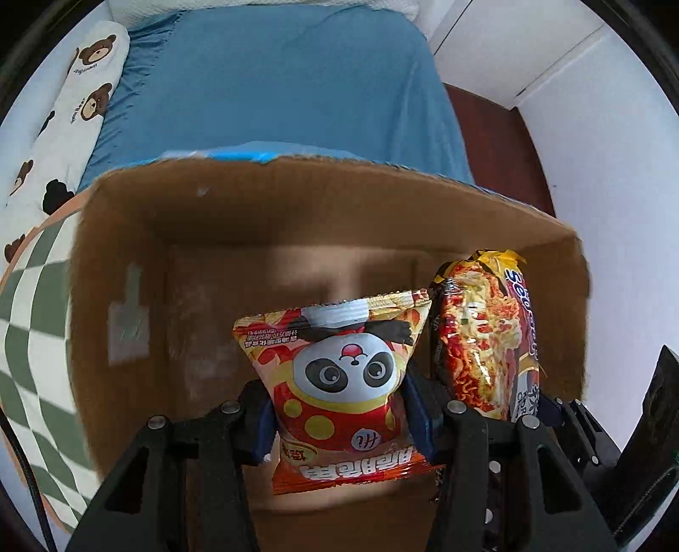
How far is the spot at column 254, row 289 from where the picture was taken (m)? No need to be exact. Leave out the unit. 0.17
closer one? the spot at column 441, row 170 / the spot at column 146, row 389 spot at column 146, row 389
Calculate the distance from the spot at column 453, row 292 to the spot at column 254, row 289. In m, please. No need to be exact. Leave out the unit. 0.12
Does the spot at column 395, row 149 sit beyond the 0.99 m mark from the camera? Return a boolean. false
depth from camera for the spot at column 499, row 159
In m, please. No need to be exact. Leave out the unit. 1.23
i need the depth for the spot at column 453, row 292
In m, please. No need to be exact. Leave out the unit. 0.13
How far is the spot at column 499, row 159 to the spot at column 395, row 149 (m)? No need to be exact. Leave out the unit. 1.16
